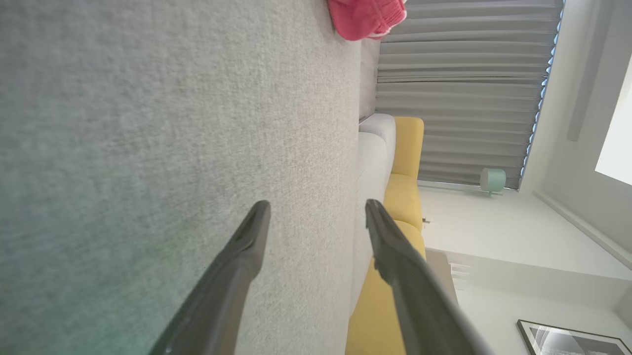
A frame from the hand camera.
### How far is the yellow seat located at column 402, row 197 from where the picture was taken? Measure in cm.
Approximately 210.2 cm.

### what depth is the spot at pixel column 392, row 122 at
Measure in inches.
About 91.4 in from the camera.

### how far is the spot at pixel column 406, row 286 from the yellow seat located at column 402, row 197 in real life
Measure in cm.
It's about 215.9 cm.

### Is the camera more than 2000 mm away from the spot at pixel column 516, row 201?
yes

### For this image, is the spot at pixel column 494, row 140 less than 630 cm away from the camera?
yes

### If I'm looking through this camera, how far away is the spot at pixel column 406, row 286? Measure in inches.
Its depth is about 2.7 in.

